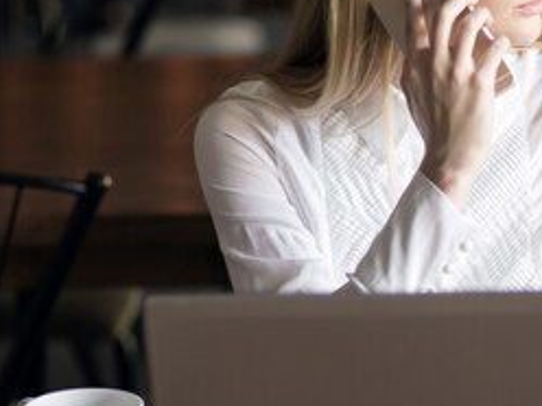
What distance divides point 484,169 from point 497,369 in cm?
106

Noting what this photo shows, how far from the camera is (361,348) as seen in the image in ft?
7.29

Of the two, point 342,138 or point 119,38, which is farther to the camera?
point 119,38

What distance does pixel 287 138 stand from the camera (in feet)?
10.7

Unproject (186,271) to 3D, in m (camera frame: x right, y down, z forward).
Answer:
(-0.11, 0.09, 4.27)

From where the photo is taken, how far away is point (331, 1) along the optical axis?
3184 mm

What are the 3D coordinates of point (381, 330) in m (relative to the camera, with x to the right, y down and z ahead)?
(0.07, 0.09, 2.21)

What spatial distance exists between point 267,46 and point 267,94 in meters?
4.69

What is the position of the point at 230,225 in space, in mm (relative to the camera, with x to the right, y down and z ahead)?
(-39, 22, 3205)

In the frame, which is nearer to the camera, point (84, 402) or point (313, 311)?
point (313, 311)

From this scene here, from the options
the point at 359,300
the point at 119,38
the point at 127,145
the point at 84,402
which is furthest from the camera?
the point at 119,38

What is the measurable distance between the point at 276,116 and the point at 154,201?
103cm

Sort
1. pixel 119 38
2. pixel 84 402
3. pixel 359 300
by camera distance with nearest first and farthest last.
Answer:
pixel 359 300, pixel 84 402, pixel 119 38

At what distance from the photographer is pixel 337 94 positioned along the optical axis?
3.24 metres

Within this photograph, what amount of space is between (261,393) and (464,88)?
702 millimetres

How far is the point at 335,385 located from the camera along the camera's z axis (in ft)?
7.37

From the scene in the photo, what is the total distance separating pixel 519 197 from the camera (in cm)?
325

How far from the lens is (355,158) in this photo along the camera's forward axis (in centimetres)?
325

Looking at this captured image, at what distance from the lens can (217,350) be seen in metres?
2.24

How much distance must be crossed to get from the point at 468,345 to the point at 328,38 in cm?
104

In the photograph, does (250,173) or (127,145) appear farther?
(127,145)

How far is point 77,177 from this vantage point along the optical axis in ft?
14.6

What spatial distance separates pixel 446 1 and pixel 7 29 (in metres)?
7.11
